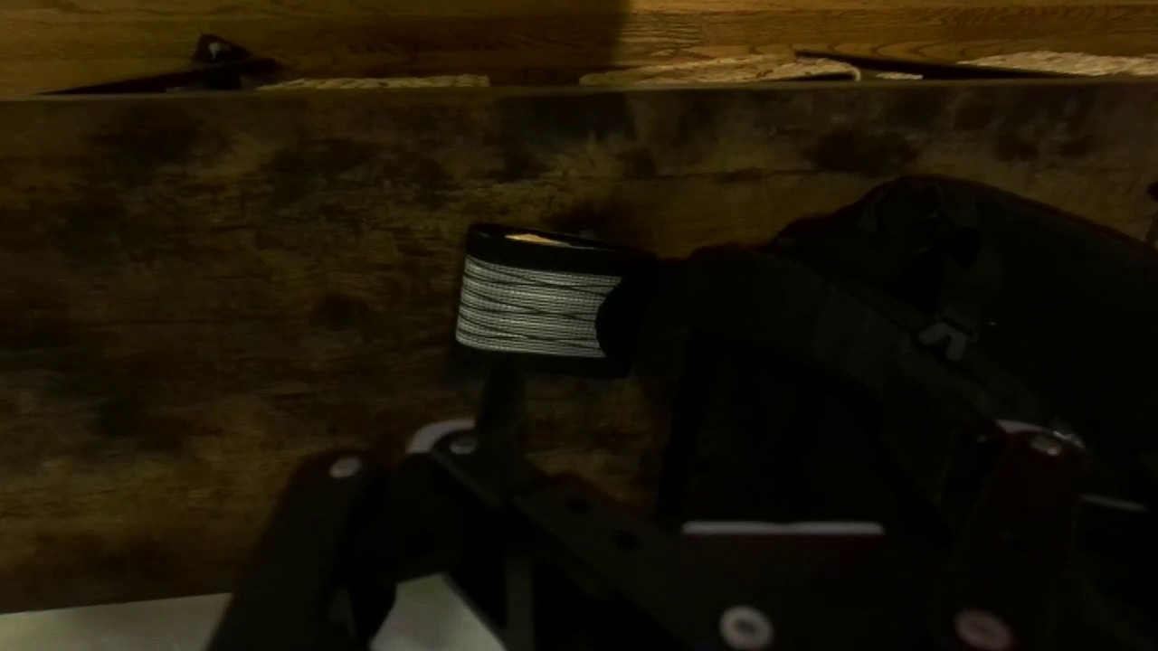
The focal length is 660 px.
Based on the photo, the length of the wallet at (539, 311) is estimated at 4.6 inches.
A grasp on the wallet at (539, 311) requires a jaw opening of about 3.2 inches.
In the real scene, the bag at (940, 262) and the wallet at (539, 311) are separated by 9.0 inches, point to point.
